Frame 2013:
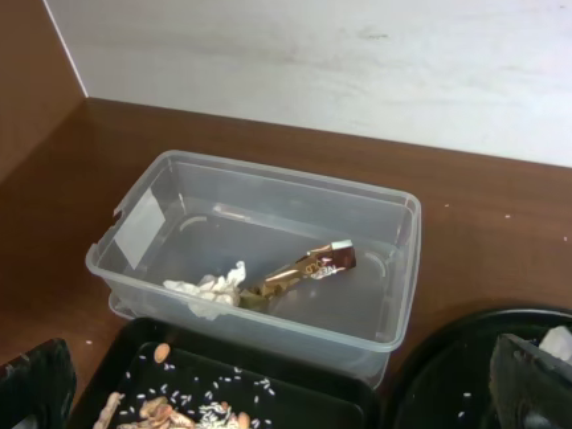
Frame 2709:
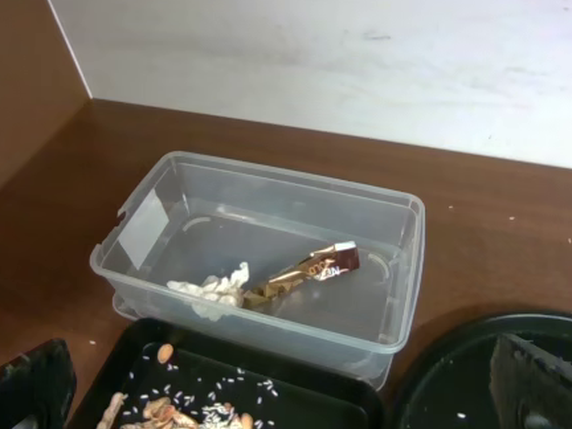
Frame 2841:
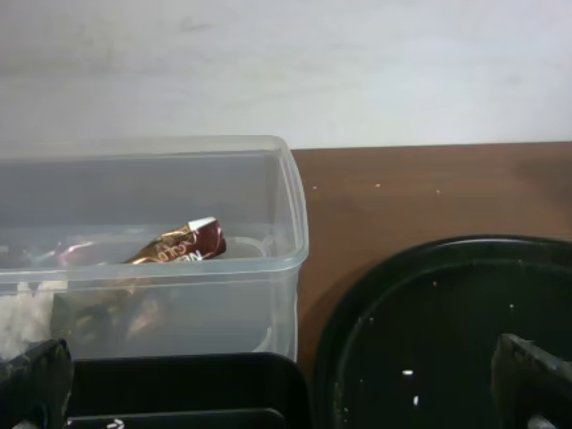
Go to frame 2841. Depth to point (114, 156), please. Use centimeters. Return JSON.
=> {"estimate_cm": 38.1}
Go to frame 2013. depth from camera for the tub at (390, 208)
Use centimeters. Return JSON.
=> {"estimate_cm": 48.2}
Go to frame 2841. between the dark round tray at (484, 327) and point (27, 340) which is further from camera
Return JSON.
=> {"estimate": "dark round tray at (484, 327)"}
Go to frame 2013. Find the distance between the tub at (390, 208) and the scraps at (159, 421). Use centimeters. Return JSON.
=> {"estimate_cm": 32.3}
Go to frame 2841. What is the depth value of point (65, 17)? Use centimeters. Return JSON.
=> {"estimate_cm": 51.2}
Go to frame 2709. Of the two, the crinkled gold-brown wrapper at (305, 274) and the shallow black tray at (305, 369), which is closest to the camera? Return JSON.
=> {"estimate": "shallow black tray"}
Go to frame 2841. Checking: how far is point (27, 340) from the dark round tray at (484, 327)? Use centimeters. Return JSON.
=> {"estimate_cm": 31.3}
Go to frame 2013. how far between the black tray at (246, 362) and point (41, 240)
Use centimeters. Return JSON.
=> {"estimate_cm": 34.4}
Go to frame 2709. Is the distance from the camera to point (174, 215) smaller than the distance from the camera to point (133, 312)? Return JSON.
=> {"estimate": false}
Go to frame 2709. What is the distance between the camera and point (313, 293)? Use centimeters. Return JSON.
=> {"estimate_cm": 50.7}
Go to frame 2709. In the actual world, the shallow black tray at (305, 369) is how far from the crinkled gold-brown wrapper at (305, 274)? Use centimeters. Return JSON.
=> {"estimate_cm": 10.6}
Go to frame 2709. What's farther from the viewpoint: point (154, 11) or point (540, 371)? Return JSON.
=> {"estimate": "point (154, 11)"}
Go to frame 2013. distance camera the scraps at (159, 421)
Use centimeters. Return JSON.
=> {"estimate_cm": 41.4}
